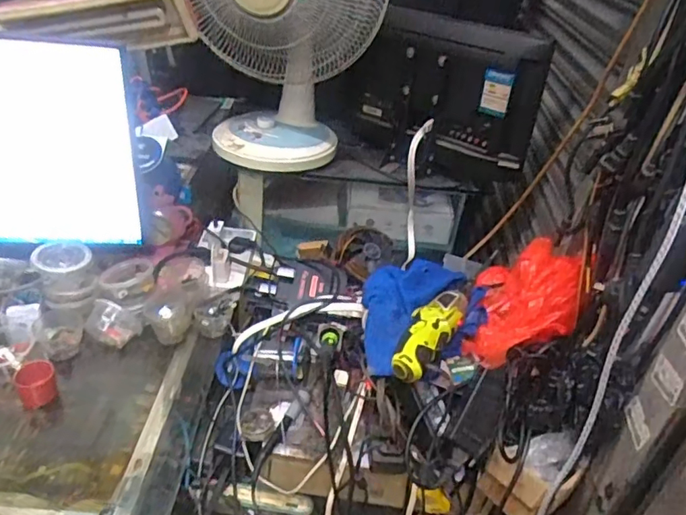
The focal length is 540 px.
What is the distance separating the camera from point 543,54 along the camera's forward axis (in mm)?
1014

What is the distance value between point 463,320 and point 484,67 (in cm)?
57.9

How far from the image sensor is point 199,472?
2.751ft

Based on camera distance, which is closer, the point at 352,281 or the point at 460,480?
the point at 460,480

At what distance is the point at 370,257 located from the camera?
38.16 inches

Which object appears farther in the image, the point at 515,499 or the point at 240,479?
the point at 240,479

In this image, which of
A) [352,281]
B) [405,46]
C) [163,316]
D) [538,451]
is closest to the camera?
[538,451]

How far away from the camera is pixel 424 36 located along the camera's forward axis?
45.87 inches

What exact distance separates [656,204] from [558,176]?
0.541m

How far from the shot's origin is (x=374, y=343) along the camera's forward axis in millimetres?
790

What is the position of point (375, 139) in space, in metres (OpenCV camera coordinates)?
(0.081, -0.299, 1.365)

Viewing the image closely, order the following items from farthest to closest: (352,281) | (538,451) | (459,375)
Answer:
(352,281)
(459,375)
(538,451)

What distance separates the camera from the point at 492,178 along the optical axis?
120.3 cm

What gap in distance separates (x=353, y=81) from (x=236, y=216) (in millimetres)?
423

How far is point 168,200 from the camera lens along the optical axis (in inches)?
38.19

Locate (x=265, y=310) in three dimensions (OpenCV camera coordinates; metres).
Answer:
(-0.132, 0.090, 0.915)

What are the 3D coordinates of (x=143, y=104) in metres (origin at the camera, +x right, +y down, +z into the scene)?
(-0.434, -0.334, 1.176)

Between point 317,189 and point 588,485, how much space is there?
902 mm

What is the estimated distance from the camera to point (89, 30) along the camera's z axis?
2.375 feet

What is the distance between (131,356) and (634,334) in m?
0.730

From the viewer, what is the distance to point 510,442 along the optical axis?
0.707 m

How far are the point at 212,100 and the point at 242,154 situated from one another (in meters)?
0.444

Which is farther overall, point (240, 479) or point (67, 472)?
point (240, 479)
